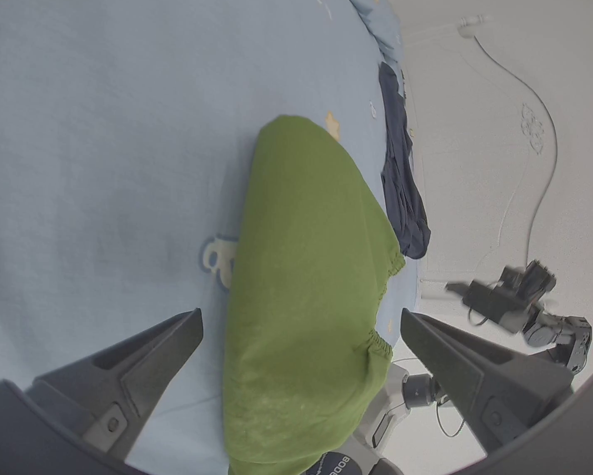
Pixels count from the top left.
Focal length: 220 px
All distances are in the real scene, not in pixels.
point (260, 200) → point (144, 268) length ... 0.067 metres
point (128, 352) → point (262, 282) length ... 0.066 metres
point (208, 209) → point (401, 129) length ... 0.591 metres
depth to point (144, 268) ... 0.092 metres
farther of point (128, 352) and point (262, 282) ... Point (262, 282)
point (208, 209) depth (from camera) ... 0.120 metres
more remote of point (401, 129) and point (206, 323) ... Point (401, 129)
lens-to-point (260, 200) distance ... 0.112 metres
